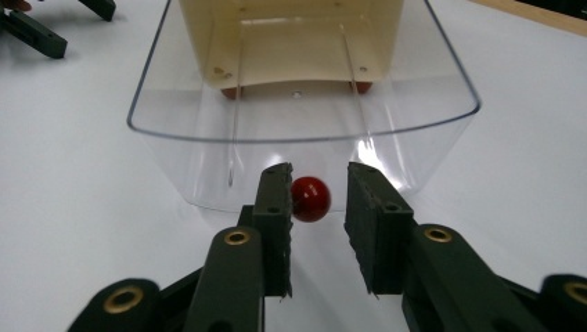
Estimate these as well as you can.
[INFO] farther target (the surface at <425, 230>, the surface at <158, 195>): The surface at <158, 195>
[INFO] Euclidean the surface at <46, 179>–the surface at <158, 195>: 7.3 cm
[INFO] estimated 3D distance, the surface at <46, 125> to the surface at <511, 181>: 30.0 cm
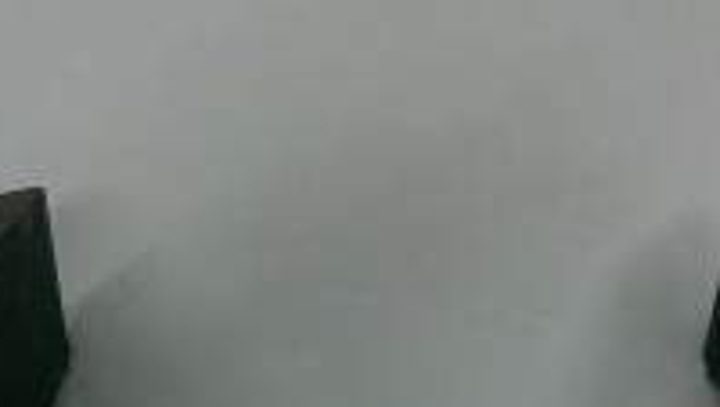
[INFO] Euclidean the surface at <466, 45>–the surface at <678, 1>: 4.3 cm
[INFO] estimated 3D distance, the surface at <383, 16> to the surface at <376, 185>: 3.5 cm
